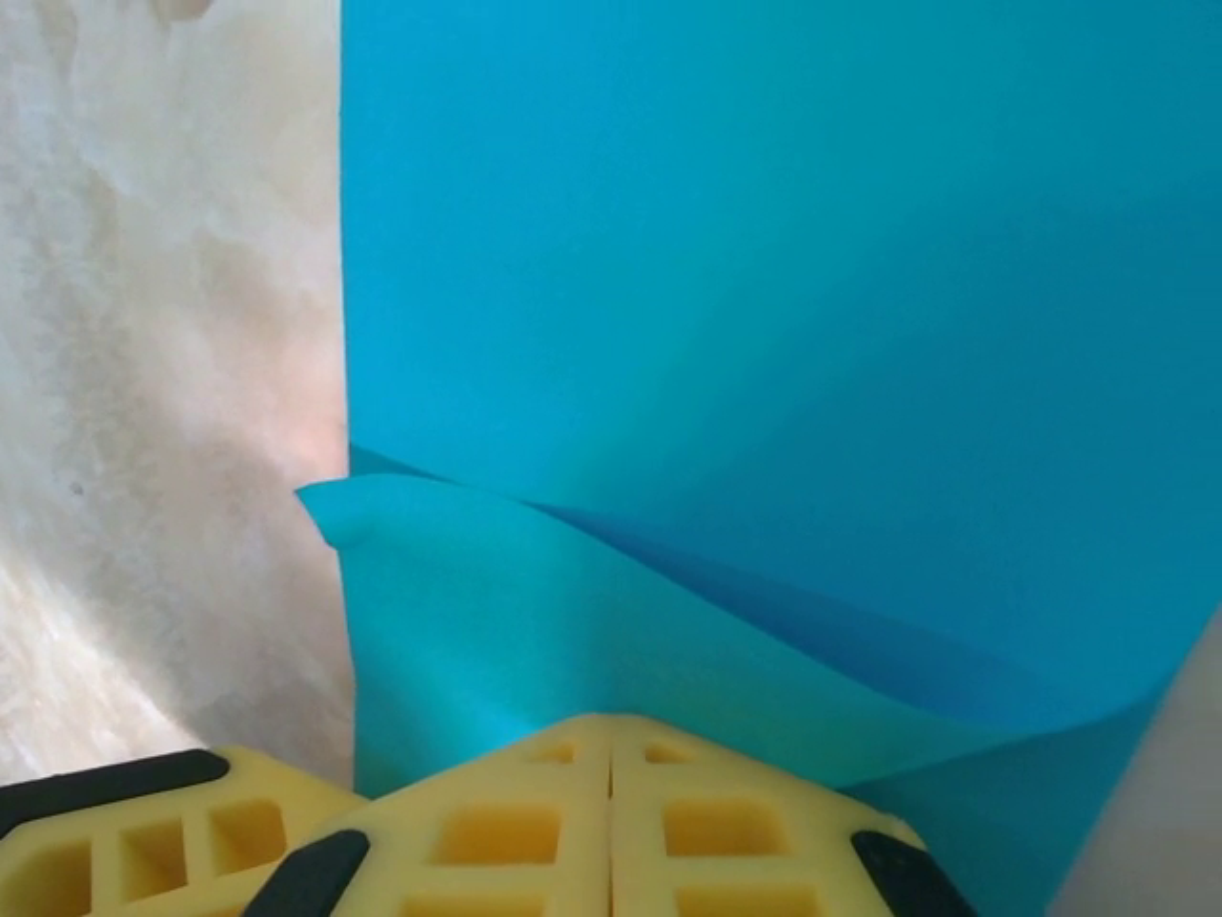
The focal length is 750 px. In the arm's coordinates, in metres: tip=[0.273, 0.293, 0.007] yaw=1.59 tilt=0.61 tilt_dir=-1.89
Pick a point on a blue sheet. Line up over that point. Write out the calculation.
Blue sheet: at (787, 329)
Where the gripper would land: (617, 749)
Error right in the picture ≈ 0.020 m
Error up in the picture ≈ 0.053 m
Picture right, in the arm's axes = (cos(yaw), sin(yaw)) = (cos(1.59), sin(1.59)) = (-0.019, 1.000)
Picture up, in the arm's axes = (-sin(yaw), cos(yaw)) = (-1.000, -0.019)
Move = error right * picture right + error up * picture up = 0.020 * (-0.019, 1.000) + 0.053 * (-1.000, -0.019) = (-0.053, 0.019) m
Goal = tip + move = (0.273, 0.293) + (-0.053, 0.019) = (0.220, 0.312) m
Length of the move = sqrt((-0.053)^2 + 0.019^2) = 0.056 m
Lined up before moving (within 0.02 m)? 0.056 >= 0.02, so no
